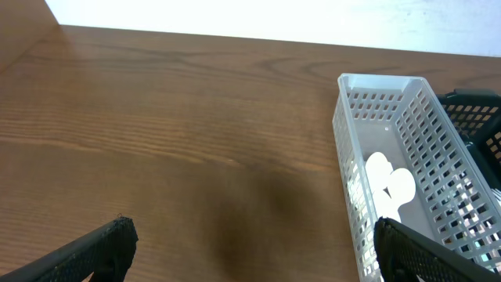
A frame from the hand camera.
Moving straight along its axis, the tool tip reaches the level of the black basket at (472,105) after 27 cm.
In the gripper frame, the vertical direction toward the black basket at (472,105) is down.
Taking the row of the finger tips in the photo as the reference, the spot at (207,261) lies below it.
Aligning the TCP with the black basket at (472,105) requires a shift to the right.
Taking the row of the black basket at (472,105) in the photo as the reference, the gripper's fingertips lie below it.
